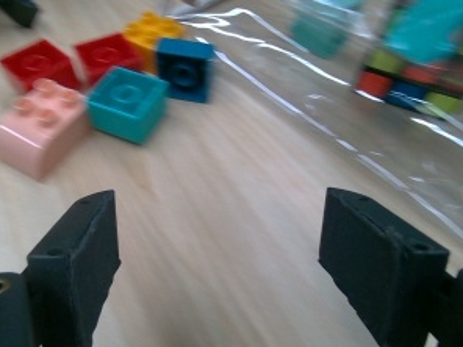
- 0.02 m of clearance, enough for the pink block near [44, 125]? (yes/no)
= no
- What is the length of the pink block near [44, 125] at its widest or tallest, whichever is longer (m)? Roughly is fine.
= 0.05
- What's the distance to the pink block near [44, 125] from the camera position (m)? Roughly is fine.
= 0.17
